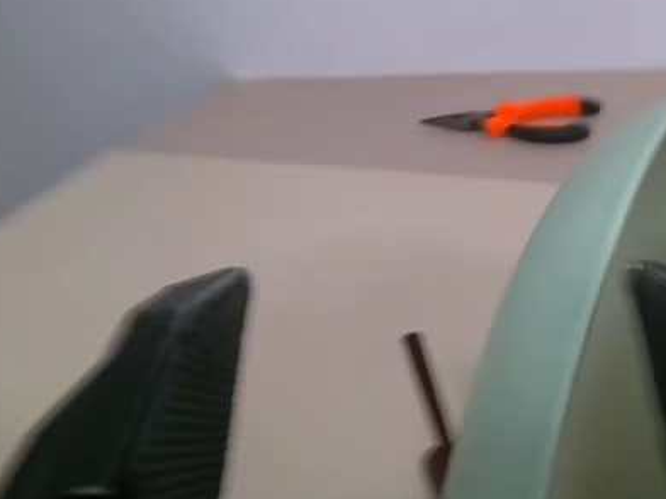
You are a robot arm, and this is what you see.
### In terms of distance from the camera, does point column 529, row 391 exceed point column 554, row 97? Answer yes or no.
no

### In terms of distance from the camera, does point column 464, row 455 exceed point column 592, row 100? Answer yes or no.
no

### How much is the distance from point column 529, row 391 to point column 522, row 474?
11mm

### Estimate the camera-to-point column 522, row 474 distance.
86mm

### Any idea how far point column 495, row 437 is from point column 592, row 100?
515mm

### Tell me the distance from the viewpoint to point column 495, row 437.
91mm

